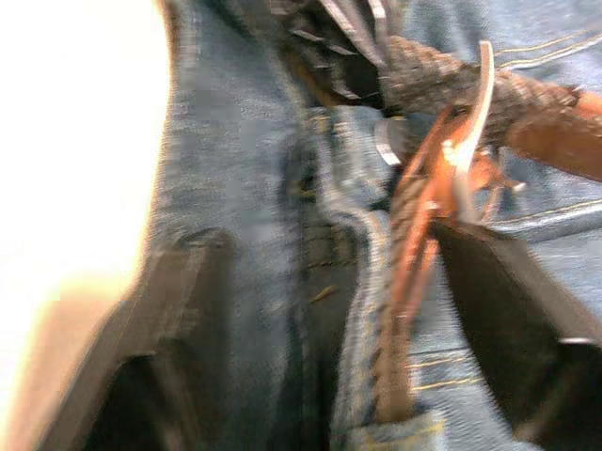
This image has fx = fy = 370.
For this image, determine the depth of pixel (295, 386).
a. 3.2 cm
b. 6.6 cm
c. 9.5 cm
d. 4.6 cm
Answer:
c.
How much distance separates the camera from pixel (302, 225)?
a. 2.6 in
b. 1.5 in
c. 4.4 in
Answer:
c.
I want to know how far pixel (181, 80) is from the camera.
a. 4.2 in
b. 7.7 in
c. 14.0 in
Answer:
a.
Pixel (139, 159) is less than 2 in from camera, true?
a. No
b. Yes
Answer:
a.
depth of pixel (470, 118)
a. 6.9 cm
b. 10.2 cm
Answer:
b.
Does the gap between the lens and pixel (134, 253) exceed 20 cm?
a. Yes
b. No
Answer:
b.
